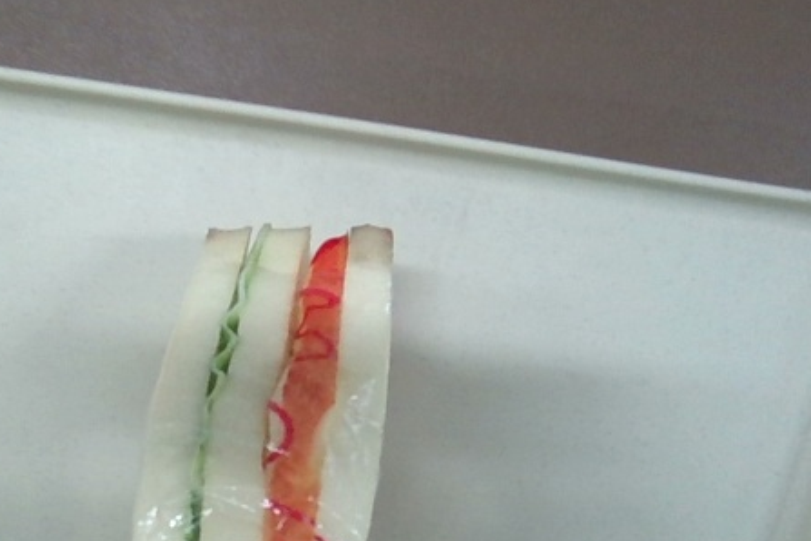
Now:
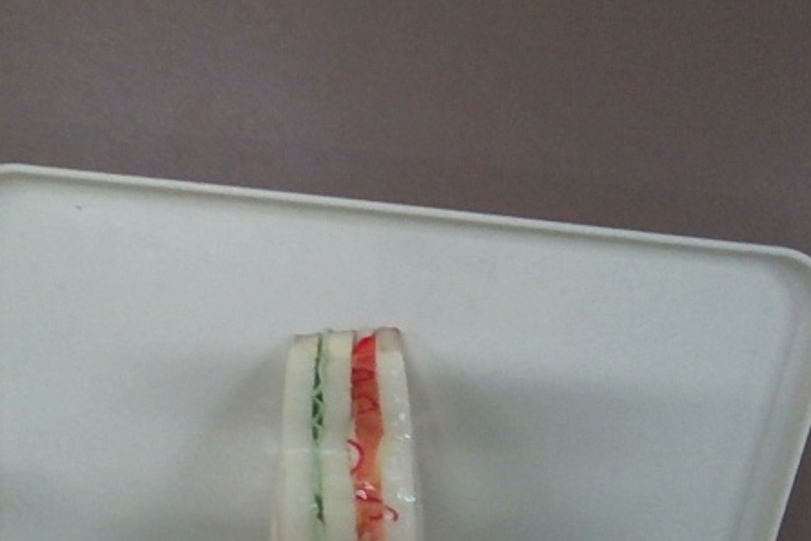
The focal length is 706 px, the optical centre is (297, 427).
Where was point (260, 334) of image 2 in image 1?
[145, 297]
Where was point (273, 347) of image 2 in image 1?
[164, 316]
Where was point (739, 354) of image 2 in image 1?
[778, 340]
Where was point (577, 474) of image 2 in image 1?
[566, 493]
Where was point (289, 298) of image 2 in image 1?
[185, 248]
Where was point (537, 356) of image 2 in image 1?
[519, 336]
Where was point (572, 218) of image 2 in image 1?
[571, 149]
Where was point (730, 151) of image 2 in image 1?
[785, 62]
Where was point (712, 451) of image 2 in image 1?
[737, 465]
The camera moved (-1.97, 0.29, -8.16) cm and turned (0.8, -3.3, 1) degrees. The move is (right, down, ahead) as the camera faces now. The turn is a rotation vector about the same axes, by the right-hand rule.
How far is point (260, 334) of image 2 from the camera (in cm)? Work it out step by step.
Same point in image 1: (145, 297)
Lens distortion: small
Corrected for the turn = (145, 297) rotated by (-0.8, 3.3, -1) degrees = (185, 311)
Parallax in x = 185 - 260 = -75 px
Pixels from centre = 185 - 297 = -112 px
Depth = (focal length × move right - pixels from centre × move ahead) / parallax = (706 × (-1.97) - (-112) × (-8.16)) / (-75) = (-1390.82 - 913.92) / (-75) = -2304.74 / (-75) = 30.7 cm
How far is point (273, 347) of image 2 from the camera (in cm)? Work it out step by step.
Same point in image 1: (164, 316)
Lens distortion: small
Corrected for the turn = (164, 316) rotated by (-0.8, 3.3, -1) degrees = (204, 329)
Parallax in x = 204 - 273 = -69 px
Pixels from centre = 204 - 297 = -93 px
Depth = (focal length × move right - pixels from centre × move ahead) / parallax = (706 × (-1.97) - (-93) × (-8.16)) / (-69) = (-1390.82 - 758.88) / (-69) = -2149.7 / (-69) = 31.2 cm
